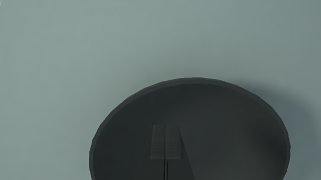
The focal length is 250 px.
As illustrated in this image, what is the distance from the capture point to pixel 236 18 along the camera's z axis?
19.3 centimetres

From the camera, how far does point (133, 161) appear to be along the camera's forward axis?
0.803 feet

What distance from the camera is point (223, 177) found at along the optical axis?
253mm

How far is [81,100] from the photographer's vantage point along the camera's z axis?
224 millimetres

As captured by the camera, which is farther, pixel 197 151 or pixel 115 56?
pixel 197 151

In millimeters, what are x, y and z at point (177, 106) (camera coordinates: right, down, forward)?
(15, 14, 223)

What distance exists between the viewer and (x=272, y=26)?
19.6cm

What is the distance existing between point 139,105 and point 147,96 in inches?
0.47

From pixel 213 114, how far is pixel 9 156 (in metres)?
0.203

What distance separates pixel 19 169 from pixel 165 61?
0.621ft

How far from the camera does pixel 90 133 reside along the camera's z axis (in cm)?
24.1

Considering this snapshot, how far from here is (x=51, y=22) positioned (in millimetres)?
192

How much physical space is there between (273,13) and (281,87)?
0.067m

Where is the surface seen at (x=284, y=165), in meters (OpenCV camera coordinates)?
(0.102, 0.062, 0.207)

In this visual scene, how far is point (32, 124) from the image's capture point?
235 mm
